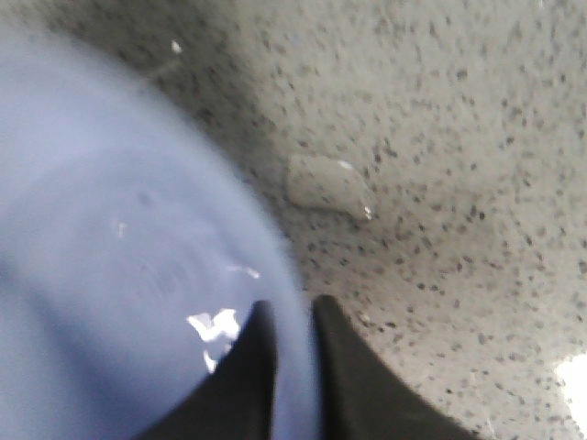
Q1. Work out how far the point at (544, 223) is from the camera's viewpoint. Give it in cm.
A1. Approximately 13.5 centimetres

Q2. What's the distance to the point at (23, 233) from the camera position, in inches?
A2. Approximately 6.1 inches

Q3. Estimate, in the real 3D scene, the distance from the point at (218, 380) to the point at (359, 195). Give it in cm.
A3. Approximately 8.4 centimetres

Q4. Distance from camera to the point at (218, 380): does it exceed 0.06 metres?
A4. Yes

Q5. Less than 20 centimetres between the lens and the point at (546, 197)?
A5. Yes

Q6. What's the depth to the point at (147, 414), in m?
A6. Approximately 0.150 metres

